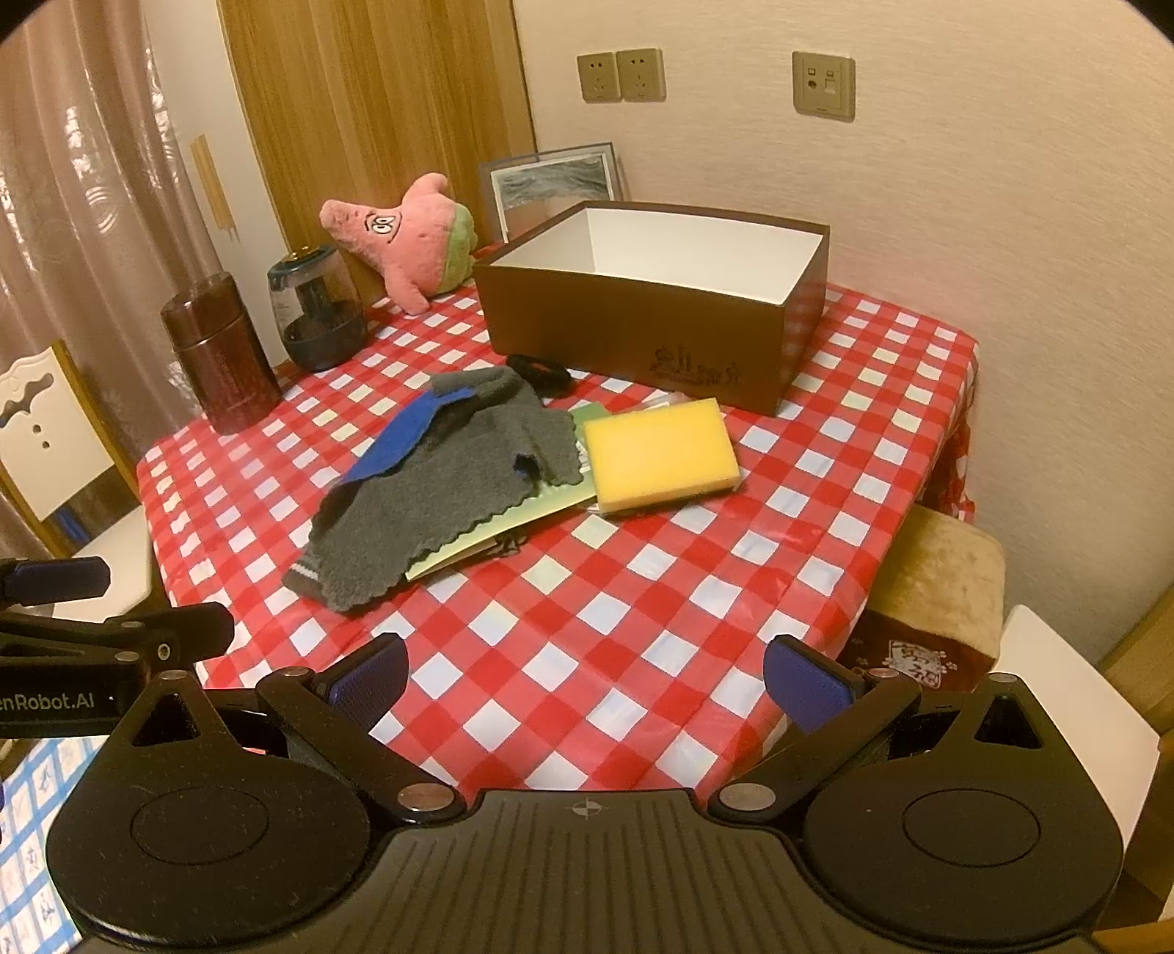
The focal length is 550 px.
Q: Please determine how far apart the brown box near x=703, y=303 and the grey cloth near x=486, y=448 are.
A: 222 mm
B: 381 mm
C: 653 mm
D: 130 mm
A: A
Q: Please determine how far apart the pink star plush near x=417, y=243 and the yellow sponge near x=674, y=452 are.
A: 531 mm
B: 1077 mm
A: A
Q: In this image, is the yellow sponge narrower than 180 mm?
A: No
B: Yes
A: B
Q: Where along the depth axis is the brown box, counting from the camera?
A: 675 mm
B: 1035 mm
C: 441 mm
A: C
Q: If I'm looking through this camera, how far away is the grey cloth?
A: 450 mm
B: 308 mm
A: A
